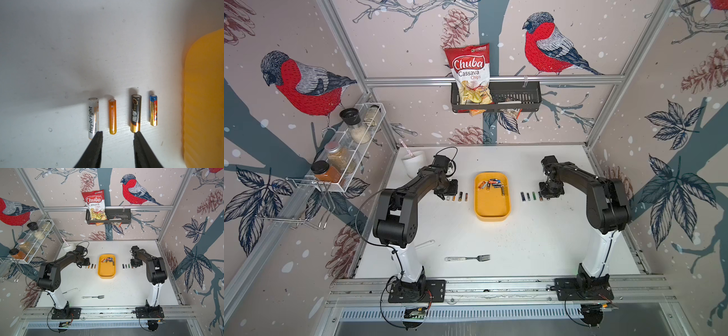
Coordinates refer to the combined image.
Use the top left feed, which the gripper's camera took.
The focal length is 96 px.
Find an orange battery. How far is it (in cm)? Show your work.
Pixel: (112, 115)
Endpoints: (112, 99), (113, 134)
Size in pixels = √((113 - 112)² + (134 - 99)²) = 35 px
True size ≈ 4.5 cm
Depth = focal length × true size / size in pixels = 96 × 4.5 / 35 = 12.3 cm
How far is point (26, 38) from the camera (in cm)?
10.5
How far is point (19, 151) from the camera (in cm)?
11.8
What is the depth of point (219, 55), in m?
0.096
